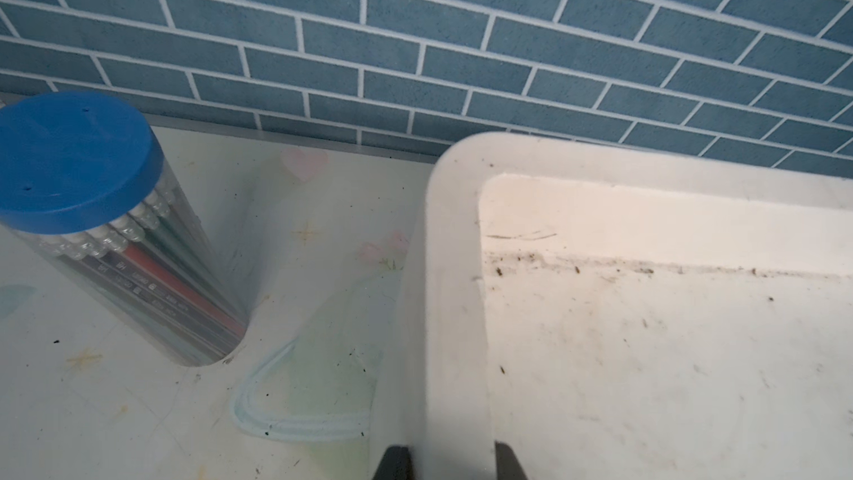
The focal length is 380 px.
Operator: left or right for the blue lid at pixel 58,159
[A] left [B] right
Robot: [A]
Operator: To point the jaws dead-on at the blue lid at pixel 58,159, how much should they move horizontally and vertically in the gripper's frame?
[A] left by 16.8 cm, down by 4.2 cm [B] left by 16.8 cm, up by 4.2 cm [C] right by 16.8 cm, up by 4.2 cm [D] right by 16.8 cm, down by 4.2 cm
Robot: [B]
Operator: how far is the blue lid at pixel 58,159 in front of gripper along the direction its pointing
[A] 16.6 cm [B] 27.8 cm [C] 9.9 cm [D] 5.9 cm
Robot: [C]
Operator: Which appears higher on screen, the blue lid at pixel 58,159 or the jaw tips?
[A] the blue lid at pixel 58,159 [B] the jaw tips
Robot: [A]
